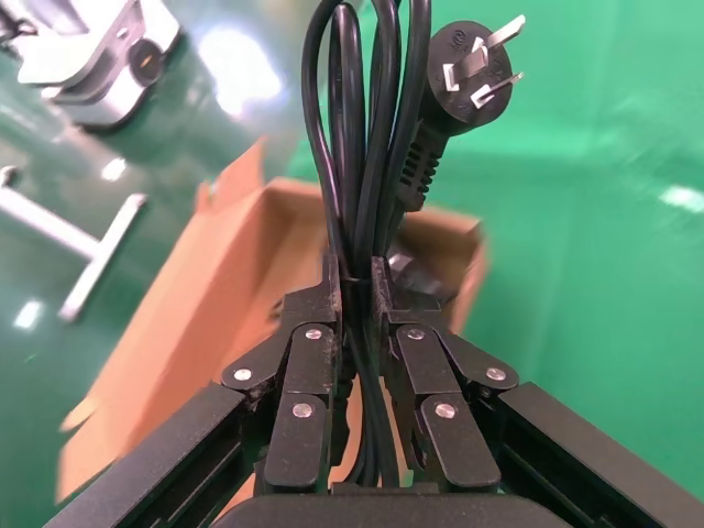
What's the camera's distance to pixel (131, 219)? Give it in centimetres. That's 165 cm.
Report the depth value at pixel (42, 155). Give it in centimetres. Approximately 208 cm.
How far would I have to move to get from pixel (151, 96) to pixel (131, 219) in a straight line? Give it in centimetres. Approximately 66 cm.
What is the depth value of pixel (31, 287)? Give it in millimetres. 1711 mm or so.
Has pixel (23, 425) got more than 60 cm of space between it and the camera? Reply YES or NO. YES.
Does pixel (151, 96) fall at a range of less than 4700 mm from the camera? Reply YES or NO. YES.
